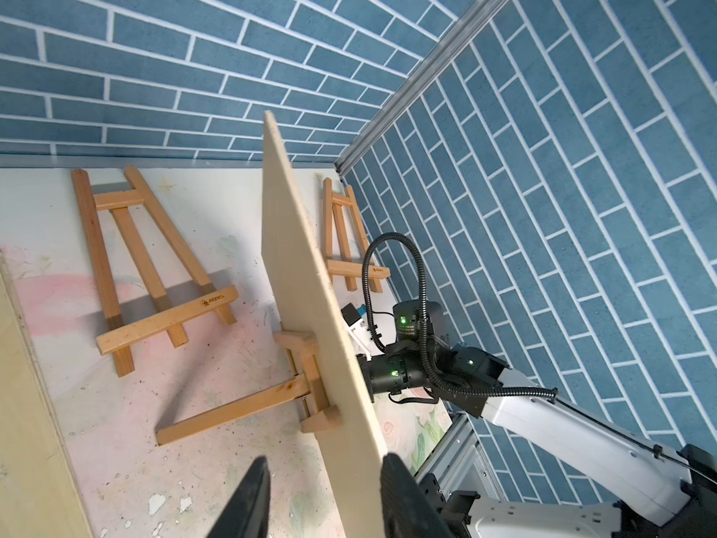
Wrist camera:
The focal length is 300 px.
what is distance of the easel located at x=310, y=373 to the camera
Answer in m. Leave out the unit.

0.32

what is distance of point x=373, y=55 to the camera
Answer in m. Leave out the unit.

0.61

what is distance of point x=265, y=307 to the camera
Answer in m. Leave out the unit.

0.54

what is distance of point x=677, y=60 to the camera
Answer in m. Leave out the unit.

0.52

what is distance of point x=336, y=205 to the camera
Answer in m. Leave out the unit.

0.77

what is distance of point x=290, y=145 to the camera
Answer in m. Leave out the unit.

0.71

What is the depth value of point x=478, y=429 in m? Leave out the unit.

0.82

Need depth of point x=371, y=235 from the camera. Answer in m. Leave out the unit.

0.91

